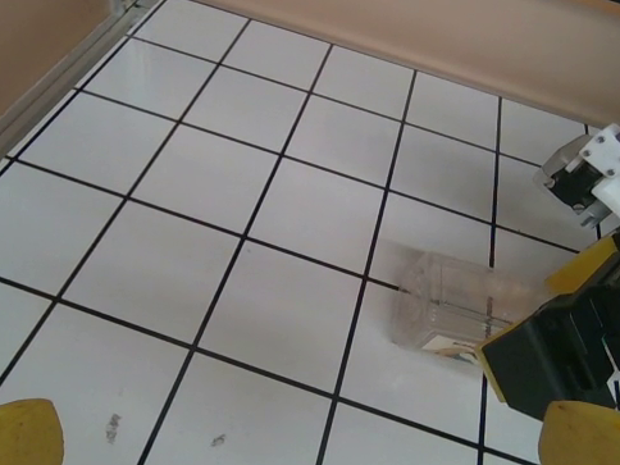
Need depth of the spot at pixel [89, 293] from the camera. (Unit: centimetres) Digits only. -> 34.3
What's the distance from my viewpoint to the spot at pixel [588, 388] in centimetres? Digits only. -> 24.0
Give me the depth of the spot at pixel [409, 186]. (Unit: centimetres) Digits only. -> 46.5
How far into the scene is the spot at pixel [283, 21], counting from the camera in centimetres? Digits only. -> 60.8
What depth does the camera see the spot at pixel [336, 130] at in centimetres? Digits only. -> 49.5
